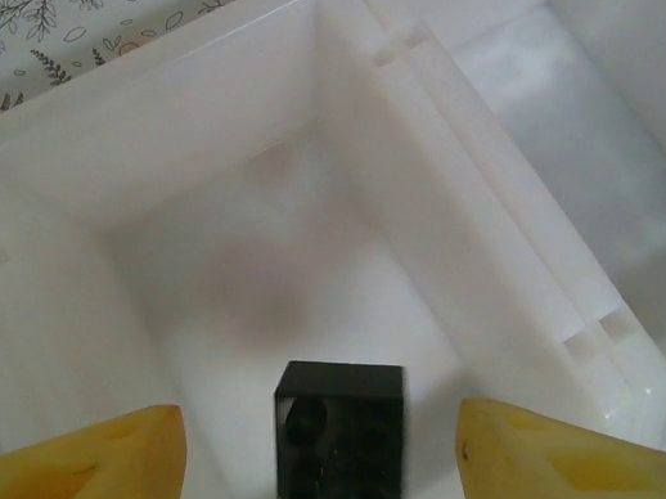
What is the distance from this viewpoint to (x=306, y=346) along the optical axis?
19.1cm

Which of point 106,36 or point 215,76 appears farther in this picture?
point 106,36

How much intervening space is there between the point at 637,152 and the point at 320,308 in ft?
0.486

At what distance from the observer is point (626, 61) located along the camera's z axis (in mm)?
207

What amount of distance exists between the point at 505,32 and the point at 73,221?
19.5 cm

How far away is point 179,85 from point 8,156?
0.049 metres

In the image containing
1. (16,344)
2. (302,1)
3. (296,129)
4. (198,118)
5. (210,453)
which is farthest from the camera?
(296,129)

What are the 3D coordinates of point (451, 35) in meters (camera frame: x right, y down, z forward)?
(0.048, -0.087, 0.204)

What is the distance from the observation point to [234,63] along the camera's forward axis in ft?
0.473

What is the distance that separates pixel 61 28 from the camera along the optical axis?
0.722 ft

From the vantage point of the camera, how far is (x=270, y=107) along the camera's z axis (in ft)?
0.581

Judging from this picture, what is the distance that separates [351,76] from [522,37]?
0.392 feet

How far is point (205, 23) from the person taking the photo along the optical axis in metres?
0.134

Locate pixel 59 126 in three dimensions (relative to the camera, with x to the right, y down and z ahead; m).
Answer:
(-0.072, -0.032, 0.128)

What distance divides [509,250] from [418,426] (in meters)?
0.091

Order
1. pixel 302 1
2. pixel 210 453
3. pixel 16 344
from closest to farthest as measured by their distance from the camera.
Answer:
1. pixel 16 344
2. pixel 302 1
3. pixel 210 453

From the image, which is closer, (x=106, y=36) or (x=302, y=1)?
(x=302, y=1)

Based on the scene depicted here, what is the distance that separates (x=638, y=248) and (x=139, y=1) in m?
0.241

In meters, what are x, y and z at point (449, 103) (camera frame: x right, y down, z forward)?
(0.030, -0.038, 0.132)

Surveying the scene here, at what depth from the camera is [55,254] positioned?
0.139 m

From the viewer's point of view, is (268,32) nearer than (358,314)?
Yes

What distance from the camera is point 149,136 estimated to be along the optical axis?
152 mm

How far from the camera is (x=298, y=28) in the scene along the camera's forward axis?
0.475 feet
